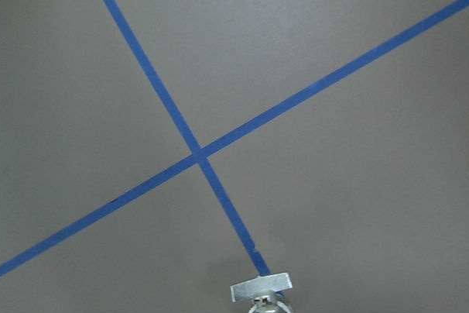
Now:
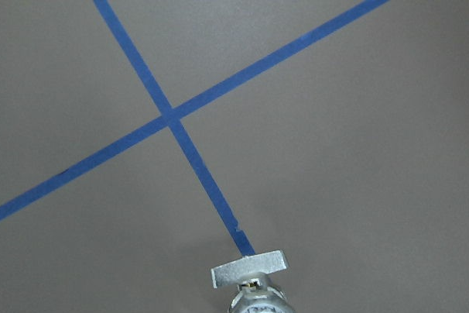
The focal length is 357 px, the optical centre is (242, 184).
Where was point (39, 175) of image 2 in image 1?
[94, 203]
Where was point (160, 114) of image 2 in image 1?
[191, 153]
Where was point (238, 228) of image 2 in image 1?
[255, 250]
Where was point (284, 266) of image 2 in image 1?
[290, 286]
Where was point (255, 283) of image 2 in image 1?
[266, 299]
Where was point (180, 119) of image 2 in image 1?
[207, 157]
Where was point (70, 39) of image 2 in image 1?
[118, 92]
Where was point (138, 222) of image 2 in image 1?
[173, 243]
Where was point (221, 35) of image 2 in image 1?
[242, 85]
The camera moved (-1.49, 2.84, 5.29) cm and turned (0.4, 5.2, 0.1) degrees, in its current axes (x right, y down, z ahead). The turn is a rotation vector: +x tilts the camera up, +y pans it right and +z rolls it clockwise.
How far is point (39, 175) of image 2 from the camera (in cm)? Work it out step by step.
Same point in image 1: (94, 203)
Lens distortion: small
With the camera's turn undone = (94, 203) rotated by (-0.4, -5.2, -0.1) degrees = (54, 207)
Shift in y = 207 − 175 = 32 px
Pixels from centre = 207 − 184 = 23 px
Depth = (focal length × move down − pixels from centre × move ahead) ÷ shift = (357 × 2.84 − 23 × 5.29) ÷ 32 = (1013.88 − 121.67) ÷ 32 = 892.21 ÷ 32 = 27.9 cm
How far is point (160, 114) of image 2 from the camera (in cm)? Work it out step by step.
Same point in image 1: (191, 153)
Lens distortion: small
With the camera's turn undone = (191, 153) rotated by (-0.4, -5.2, -0.1) degrees = (157, 155)
Shift in y = 155 − 114 = 41 px
Pixels from centre = 155 − 184 = -29 px
Depth = (focal length × move down − pixels from centre × move ahead) ÷ shift = (357 × 2.84 − (-29) × 5.29) ÷ 41 = (1013.88 − (-153.41)) ÷ 41 = 1167.29 ÷ 41 = 28.5 cm
